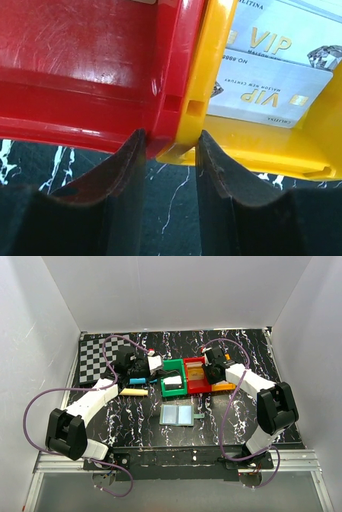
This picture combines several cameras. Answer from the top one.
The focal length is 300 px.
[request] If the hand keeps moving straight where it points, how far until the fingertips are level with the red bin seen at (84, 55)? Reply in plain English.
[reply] 6.3cm or so.
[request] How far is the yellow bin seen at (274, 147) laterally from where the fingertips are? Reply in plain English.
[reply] Approximately 6.9cm right.
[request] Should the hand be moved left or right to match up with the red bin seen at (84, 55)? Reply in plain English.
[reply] For the red bin seen at (84, 55), it's left.
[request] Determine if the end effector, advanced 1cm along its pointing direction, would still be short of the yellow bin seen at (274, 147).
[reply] Yep.
